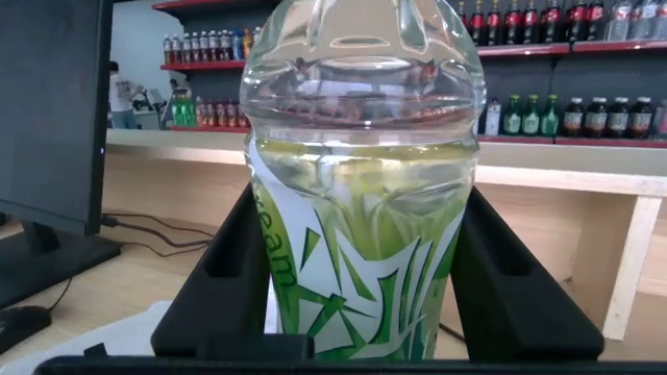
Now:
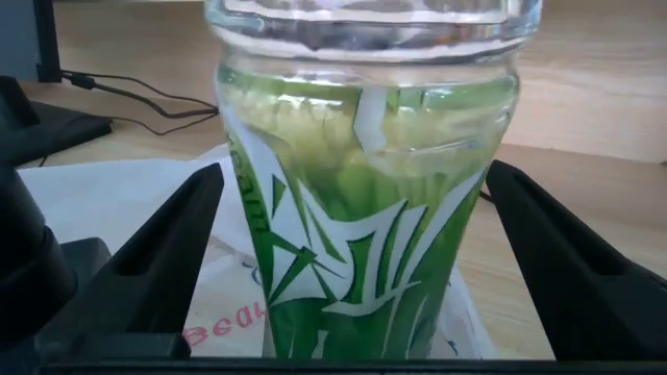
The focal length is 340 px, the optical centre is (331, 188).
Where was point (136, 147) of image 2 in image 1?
[144, 270]
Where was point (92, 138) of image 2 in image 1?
[106, 260]
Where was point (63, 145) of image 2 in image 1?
[82, 269]
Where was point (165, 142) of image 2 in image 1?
[168, 263]
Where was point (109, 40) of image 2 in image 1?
[125, 170]
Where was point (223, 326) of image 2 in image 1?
out of view
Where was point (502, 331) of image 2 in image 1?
out of view
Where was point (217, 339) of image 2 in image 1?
out of view
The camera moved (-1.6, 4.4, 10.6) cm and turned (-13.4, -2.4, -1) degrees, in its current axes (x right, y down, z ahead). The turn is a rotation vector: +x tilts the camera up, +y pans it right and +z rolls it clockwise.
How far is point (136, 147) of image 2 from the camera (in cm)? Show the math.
Same point in image 1: (144, 270)
Lens distortion: small
Corrected for the turn = (144, 270) rotated by (13.4, 2.4, 1) degrees = (166, 185)
Parallax in y = 185 − 147 = 38 px
Pixels from centre = 185 − 188 = -3 px
Depth = (focal length × move down − pixels from centre × move ahead) / parallax = (340 × 4.4 − (-3) × 10.6) / 38 = (1496 − (-31.8)) / 38 = 1527.8 / 38 = 40.2 cm
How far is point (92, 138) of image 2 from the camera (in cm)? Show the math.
Same point in image 1: (106, 260)
Lens distortion: small
Corrected for the turn = (106, 260) rotated by (13.4, 2.4, 1) degrees = (130, 175)
Parallax in x = 130 − 92 = 38 px
Pixels from centre = 130 − 331 = -201 px
Depth = (focal length × move right − pixels from centre × move ahead) / parallax = (340 × (-1.6) − (-201) × 10.6) / 38 = (-544 − (-2130.6)) / 38 = 1586.6 / 38 = 41.8 cm
